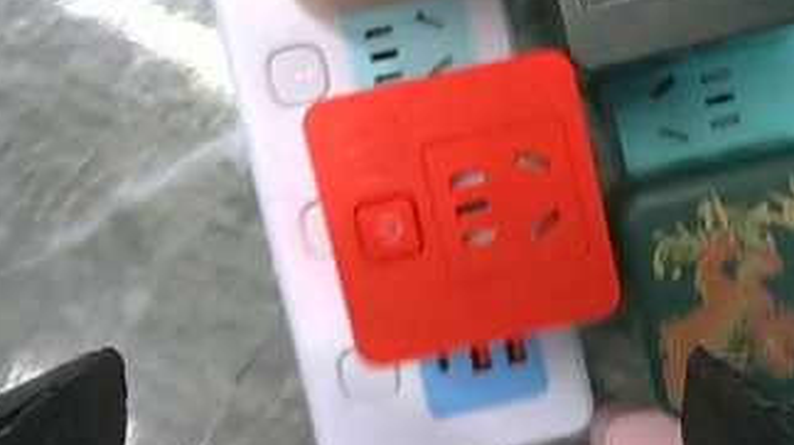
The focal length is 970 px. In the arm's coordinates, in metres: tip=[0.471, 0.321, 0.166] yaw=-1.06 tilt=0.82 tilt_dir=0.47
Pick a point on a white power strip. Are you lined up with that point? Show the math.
White power strip: pixel (377, 431)
Spot straight below the gripper: (397, 326)
Offset right in the picture ~ -0.005 m
Offset up in the picture ~ -0.037 m
Picture right, in the arm's axes = (cos(yaw), sin(yaw)) = (cos(-1.06), sin(-1.06)) = (0.489, -0.872)
Picture up, in the arm's axes = (-sin(yaw), cos(yaw)) = (0.872, 0.489)
Move = offset right * picture right + offset up * picture up = -0.005 * (0.489, -0.872) + (-0.037) * (0.872, 0.489) = (-0.035, -0.014) m
New position = tip + move = (0.471, 0.321) + (-0.035, -0.014) = (0.436, 0.307) m
Distance to move = sqrt((-0.035)**2 + (-0.014)**2) = 0.038 m
Lined up (within 0.02 m)? 0.038 >= 0.02, so no
